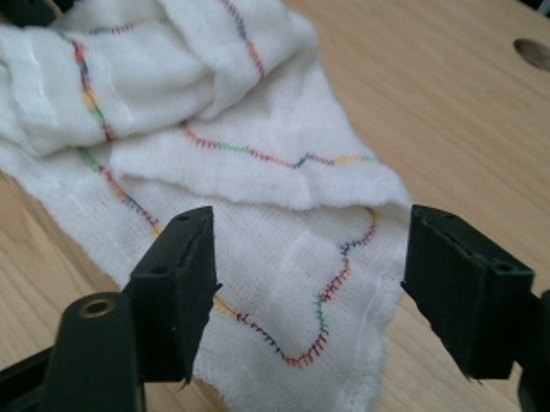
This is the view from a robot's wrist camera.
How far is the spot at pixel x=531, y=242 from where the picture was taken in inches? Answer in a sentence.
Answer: Measured from the camera, the spot at pixel x=531, y=242 is 8 inches away.
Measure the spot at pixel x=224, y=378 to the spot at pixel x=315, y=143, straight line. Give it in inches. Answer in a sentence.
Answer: As the crow flies, the spot at pixel x=224, y=378 to the spot at pixel x=315, y=143 is 5 inches.
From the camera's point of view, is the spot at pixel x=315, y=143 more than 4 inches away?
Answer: yep
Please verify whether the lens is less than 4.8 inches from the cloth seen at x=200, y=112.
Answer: nope
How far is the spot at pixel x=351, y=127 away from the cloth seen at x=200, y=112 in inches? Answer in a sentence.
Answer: Taking depth into account, the spot at pixel x=351, y=127 and the cloth seen at x=200, y=112 are 3 inches apart.
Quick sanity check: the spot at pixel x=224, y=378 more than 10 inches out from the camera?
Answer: nope
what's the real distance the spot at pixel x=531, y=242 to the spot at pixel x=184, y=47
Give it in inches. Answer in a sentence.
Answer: distance from the spot at pixel x=531, y=242 to the spot at pixel x=184, y=47 is roughly 8 inches
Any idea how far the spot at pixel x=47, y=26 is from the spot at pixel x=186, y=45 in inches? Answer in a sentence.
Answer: The real-world distance between the spot at pixel x=47, y=26 and the spot at pixel x=186, y=45 is approximately 3 inches.
